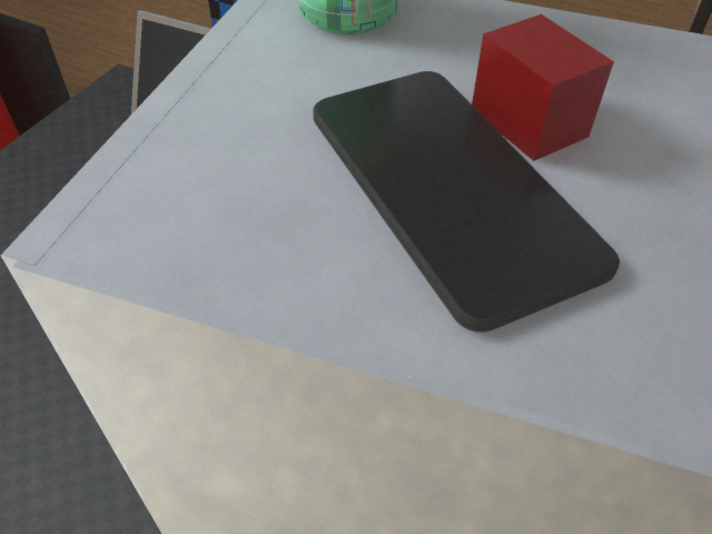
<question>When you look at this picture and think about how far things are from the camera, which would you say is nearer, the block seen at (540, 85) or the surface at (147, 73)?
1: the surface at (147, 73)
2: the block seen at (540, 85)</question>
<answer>2</answer>
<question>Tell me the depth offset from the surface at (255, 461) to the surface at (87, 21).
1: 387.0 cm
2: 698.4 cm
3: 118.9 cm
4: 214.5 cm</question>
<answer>4</answer>
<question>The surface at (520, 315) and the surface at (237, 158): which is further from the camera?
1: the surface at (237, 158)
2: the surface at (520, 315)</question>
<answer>1</answer>
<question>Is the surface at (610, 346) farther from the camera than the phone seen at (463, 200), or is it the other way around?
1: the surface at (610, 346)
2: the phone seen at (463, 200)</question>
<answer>2</answer>
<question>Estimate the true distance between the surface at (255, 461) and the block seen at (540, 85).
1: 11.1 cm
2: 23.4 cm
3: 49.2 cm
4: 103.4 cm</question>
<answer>2</answer>
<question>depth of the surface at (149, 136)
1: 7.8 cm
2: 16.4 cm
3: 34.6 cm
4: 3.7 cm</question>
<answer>3</answer>
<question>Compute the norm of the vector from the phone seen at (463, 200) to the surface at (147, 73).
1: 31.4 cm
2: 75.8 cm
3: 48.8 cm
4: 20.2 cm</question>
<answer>2</answer>
